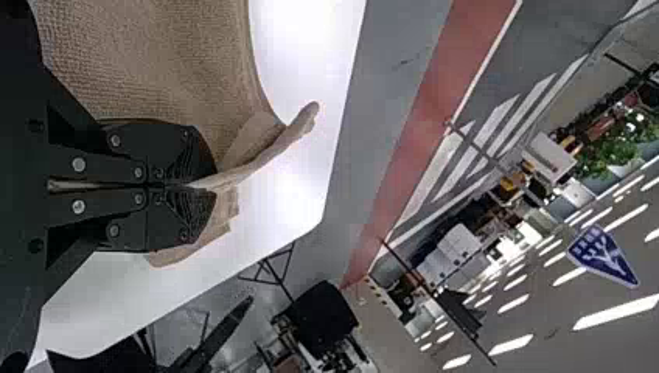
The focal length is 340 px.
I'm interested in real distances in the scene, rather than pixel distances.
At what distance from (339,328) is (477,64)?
3827 millimetres

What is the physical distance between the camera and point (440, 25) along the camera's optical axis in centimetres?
219.7

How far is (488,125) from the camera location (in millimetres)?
4571

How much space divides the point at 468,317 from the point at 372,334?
2.151 m

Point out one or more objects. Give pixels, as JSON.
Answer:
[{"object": "towel", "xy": [163, 53]}]

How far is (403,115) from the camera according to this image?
284.6 centimetres

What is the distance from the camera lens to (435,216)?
7007 mm

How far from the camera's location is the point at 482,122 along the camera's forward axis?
429.9 centimetres

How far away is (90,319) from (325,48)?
2.102 ft

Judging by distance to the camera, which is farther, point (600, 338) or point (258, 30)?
point (600, 338)

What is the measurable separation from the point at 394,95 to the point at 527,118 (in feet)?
14.204

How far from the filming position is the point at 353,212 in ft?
12.756

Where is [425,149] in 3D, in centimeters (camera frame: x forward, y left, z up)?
(378.7, -107.3, 39.6)

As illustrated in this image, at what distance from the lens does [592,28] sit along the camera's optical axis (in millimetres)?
4325

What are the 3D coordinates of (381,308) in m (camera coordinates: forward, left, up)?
(6.665, -1.029, -2.450)

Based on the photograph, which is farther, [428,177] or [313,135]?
[428,177]

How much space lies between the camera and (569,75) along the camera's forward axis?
5340mm

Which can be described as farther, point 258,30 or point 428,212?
point 428,212
